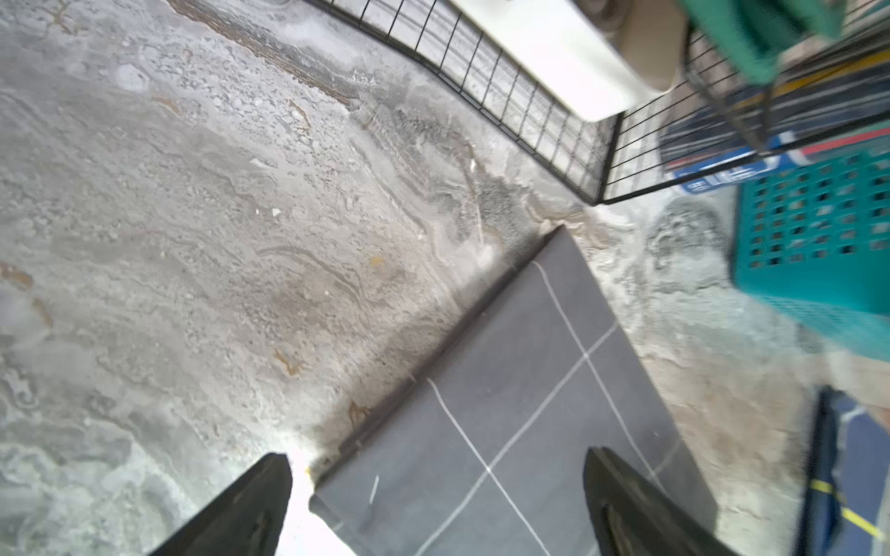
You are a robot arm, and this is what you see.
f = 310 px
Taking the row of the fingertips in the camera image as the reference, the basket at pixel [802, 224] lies above it.
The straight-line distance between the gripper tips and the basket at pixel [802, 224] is 33 cm.
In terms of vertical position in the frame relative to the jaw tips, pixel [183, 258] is further up.
